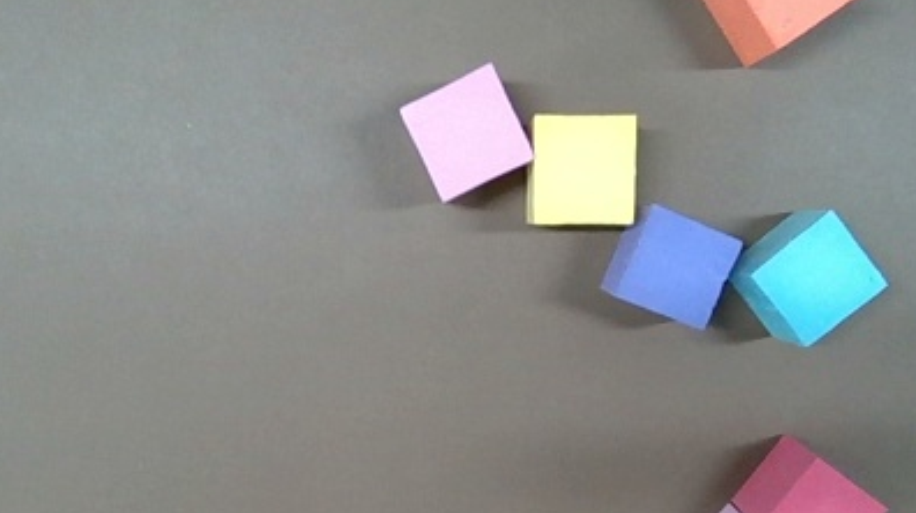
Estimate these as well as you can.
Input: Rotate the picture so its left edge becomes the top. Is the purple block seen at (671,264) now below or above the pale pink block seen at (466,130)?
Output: Below.
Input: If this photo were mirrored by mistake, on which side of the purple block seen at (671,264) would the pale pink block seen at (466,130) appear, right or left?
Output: Right.
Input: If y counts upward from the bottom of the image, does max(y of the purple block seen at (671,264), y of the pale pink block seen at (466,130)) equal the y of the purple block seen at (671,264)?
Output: No.
